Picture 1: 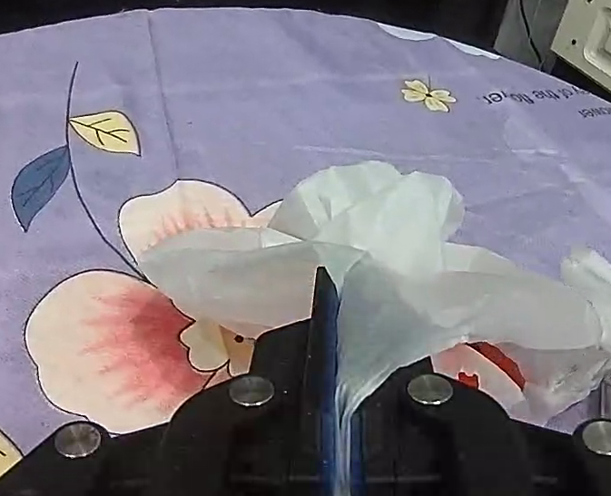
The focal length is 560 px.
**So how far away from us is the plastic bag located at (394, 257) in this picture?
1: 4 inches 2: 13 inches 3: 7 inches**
3

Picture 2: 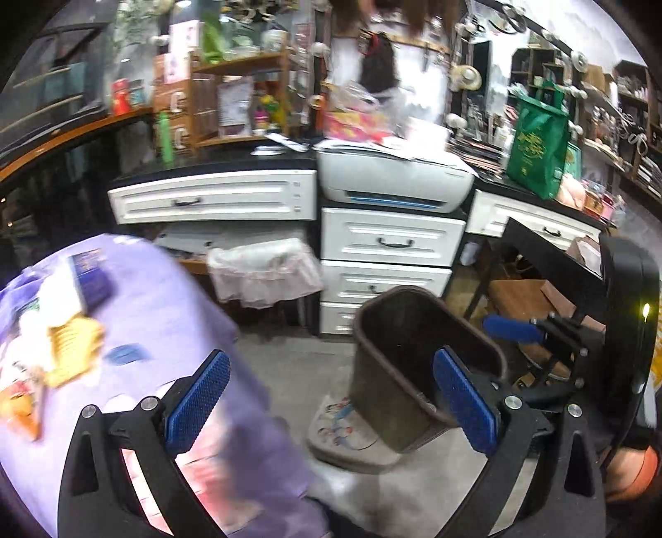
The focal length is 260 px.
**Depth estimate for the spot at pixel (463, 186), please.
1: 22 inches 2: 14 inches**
1

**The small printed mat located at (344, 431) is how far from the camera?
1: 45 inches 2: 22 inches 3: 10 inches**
2

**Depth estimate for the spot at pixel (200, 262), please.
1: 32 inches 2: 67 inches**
1

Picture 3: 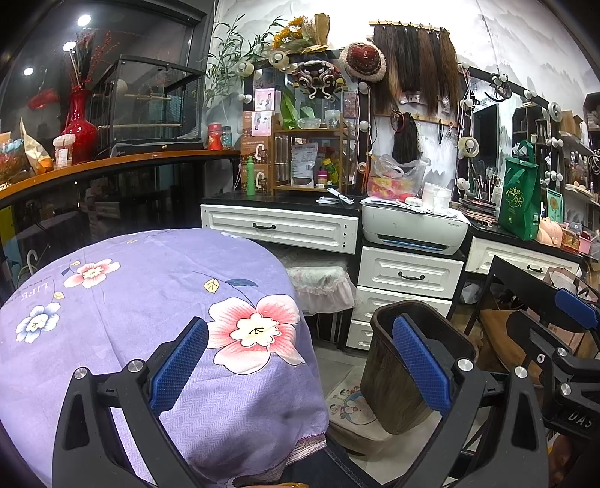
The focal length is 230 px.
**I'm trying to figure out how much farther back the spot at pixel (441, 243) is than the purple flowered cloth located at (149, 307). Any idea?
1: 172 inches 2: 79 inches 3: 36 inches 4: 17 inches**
4

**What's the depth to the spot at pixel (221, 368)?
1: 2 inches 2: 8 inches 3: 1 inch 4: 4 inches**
2

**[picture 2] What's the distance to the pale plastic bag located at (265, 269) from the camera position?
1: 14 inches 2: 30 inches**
2

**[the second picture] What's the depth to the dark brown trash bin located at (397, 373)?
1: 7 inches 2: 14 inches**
2

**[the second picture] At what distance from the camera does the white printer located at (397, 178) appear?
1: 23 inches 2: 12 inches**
1

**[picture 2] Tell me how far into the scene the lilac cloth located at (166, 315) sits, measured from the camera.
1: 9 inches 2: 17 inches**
1

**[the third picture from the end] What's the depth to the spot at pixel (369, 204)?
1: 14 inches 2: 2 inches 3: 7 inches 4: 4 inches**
3

